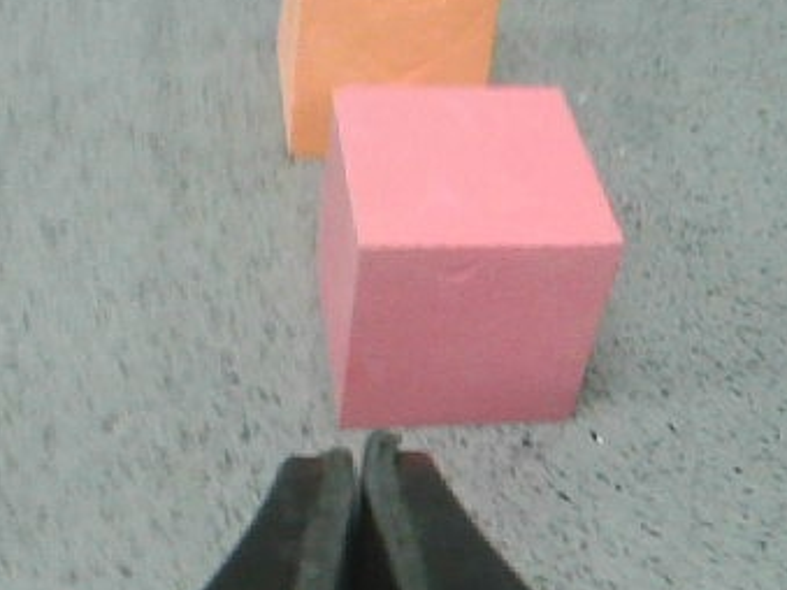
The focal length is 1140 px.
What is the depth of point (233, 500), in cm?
26.1
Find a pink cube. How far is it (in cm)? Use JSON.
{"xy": [470, 242], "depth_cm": 24.2}
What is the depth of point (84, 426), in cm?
27.3
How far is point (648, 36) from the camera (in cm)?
42.8
